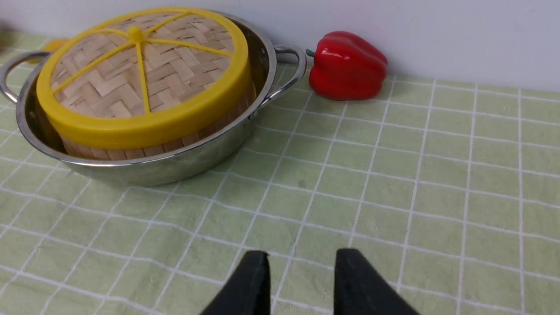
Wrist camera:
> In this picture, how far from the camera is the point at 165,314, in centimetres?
approximately 39 cm
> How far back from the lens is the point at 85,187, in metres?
approximately 0.50 m
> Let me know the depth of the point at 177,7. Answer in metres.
approximately 0.58 m
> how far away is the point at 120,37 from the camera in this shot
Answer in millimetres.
approximately 499 mm
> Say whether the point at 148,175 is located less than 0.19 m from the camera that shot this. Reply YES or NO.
NO
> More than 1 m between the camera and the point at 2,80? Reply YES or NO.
NO
